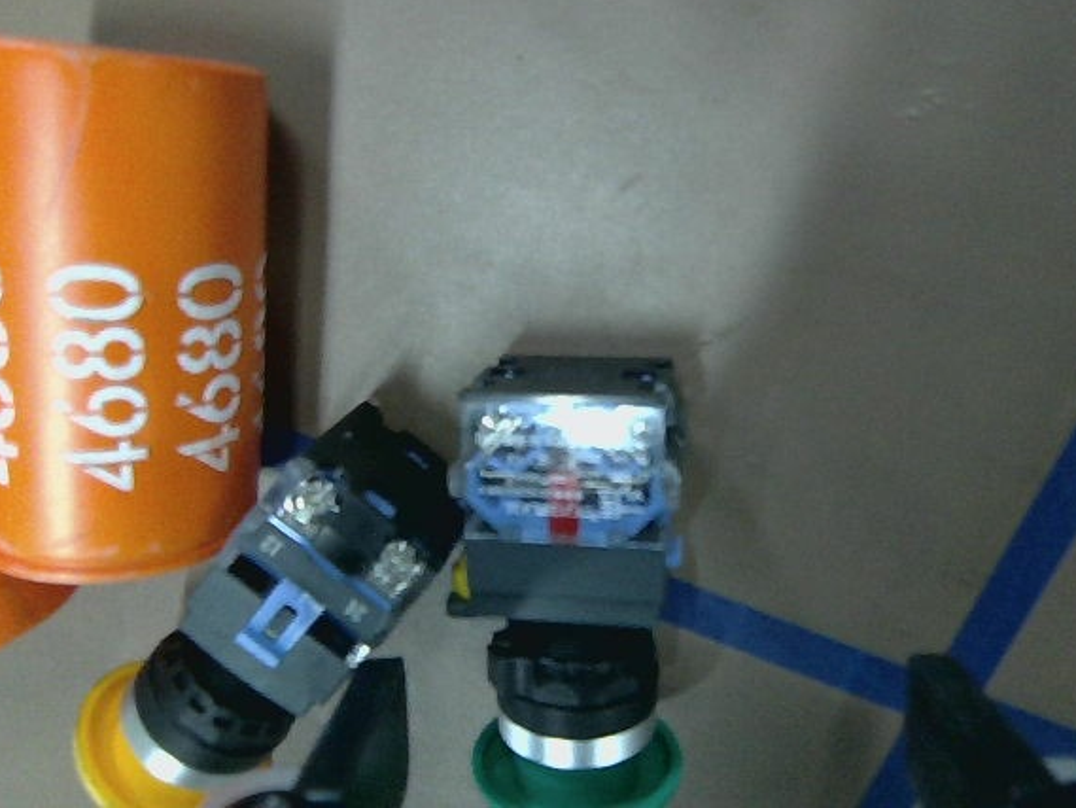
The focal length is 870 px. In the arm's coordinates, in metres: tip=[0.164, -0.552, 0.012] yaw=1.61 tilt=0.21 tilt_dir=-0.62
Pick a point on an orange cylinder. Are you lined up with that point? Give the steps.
Orange cylinder: at (123, 156)
Where the gripper would land: (660, 671)
Error right in the image ≈ -0.075 m
Error up in the image ≈ 0.093 m
Image right, in the arm's axes = (cos(yaw), sin(yaw)) = (cos(1.61), sin(1.61)) = (-0.039, 0.999)
Image up, in the arm's axes = (-sin(yaw), cos(yaw)) = (-0.999, -0.039)
Move = error right * image right + error up * image up = -0.075 * (-0.039, 0.999) + 0.093 * (-0.999, -0.039) = (-0.090, -0.079) m
Target = tip + move = (0.164, -0.552) + (-0.090, -0.079) = (0.074, -0.631) m
Distance to move = sqrt((-0.090)^2 + (-0.079)^2) = 0.120 m
Lined up (within 0.02 m)? 0.120 >= 0.02, so no
